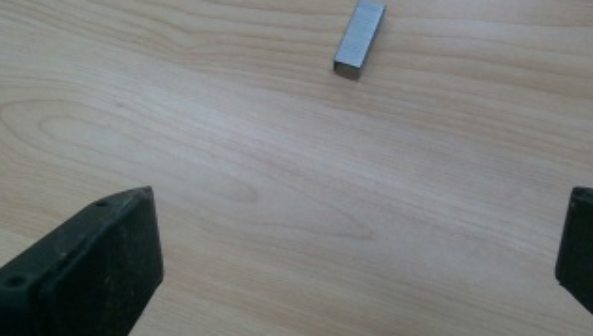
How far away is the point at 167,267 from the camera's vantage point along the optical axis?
158 mm

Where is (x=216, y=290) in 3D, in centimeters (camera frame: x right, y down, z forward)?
(-3.0, 4.6, 15.4)

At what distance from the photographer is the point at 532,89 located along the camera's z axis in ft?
0.558

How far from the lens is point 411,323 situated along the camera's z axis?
142mm

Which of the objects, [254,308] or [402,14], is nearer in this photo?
[254,308]

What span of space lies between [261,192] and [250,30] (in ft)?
0.259

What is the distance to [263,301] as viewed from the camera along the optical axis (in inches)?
5.93

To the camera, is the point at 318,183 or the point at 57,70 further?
the point at 57,70

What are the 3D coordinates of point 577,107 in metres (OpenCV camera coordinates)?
(0.119, -0.026, 0.165)

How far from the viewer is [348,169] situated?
165 millimetres

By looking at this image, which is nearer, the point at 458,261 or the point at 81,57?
the point at 458,261

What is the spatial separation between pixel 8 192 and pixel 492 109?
0.205 m

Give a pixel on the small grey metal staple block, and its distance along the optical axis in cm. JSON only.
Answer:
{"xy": [361, 38], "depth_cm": 17.7}

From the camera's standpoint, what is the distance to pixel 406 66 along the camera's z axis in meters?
0.180

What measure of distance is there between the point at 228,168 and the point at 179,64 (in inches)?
2.23

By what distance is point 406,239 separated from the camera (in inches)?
6.03

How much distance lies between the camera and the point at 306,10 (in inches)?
7.64

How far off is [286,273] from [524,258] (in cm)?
9.0
